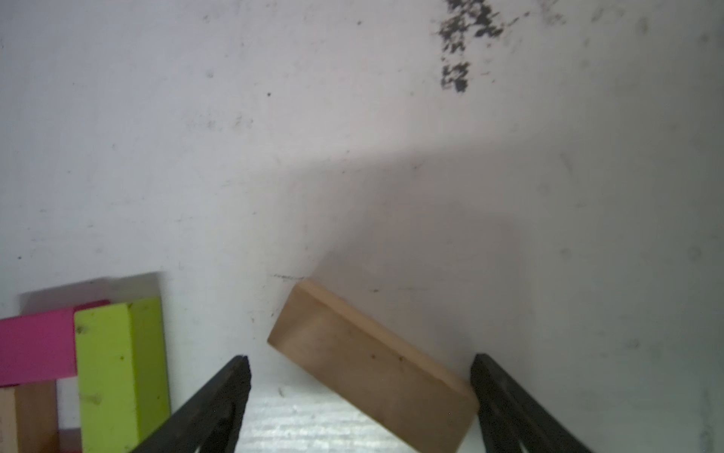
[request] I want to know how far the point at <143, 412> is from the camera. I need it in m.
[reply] 0.108 m
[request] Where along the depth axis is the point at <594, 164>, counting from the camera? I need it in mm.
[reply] 95 mm
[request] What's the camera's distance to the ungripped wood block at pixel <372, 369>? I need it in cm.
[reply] 9.0 cm
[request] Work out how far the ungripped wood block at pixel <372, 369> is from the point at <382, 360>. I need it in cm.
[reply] 0.5 cm
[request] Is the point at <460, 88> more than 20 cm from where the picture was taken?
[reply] no
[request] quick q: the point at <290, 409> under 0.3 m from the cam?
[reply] yes
